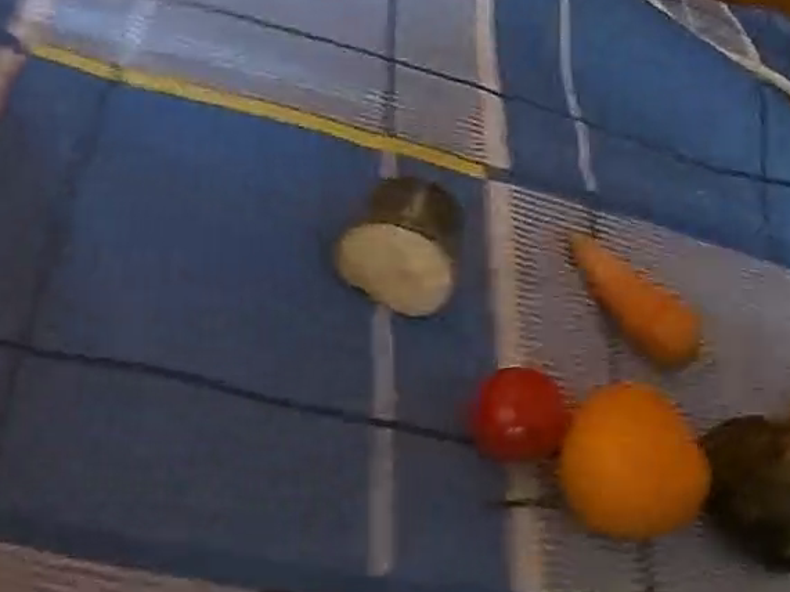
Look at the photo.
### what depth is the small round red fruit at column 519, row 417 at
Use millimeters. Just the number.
217

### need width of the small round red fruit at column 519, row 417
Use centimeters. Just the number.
2.5

